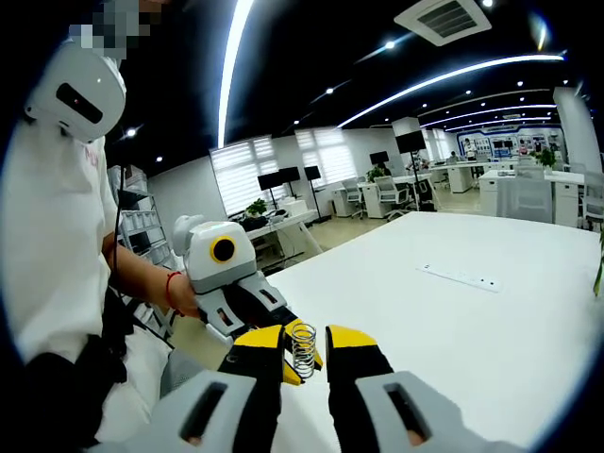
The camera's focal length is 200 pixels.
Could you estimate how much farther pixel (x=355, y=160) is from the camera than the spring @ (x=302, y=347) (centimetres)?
547
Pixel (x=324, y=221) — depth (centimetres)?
527
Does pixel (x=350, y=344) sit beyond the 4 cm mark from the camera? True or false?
True
